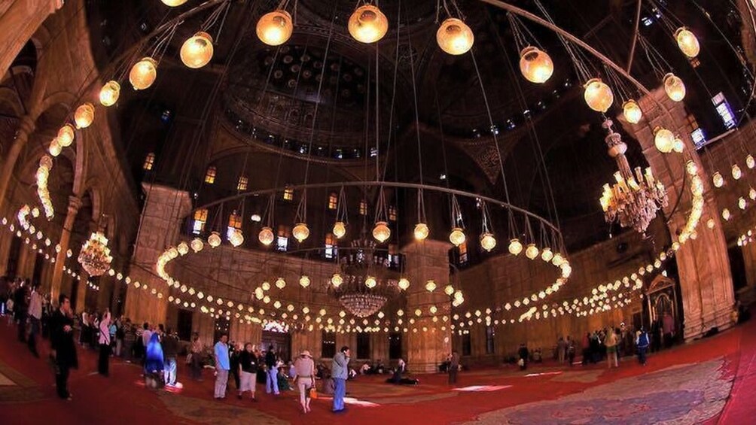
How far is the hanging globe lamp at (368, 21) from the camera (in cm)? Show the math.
Endpoints: (347, 23), (388, 23)
Real size ≈ 27.1 cm
Apparent size = 388 - 347 = 41 px
Focal length ≈ 520 px
Distance = focal length * real size / apparent size = 520 * 27.1 / 41 = 343.7 cm
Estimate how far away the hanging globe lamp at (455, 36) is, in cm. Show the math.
Endpoints: (435, 36), (474, 36)
Real size ≈ 26.5 cm
Apparent size = 474 - 435 = 39 px
Distance = focal length * real size / apparent size = 520 * 26.5 / 39 = 353.3 cm
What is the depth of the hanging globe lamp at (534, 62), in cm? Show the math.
Endpoints: (536, 47), (536, 83)
Real size ≈ 27.1 cm
Apparent size = 83 - 47 = 36 px
Distance = focal length * real size / apparent size = 520 * 27.1 / 36 = 391.4 cm
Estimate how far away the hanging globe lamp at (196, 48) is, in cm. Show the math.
Endpoints: (198, 31), (198, 68)
Real size ≈ 26.8 cm
Apparent size = 68 - 31 = 37 px
Distance = focal length * real size / apparent size = 520 * 26.8 / 37 = 376.6 cm
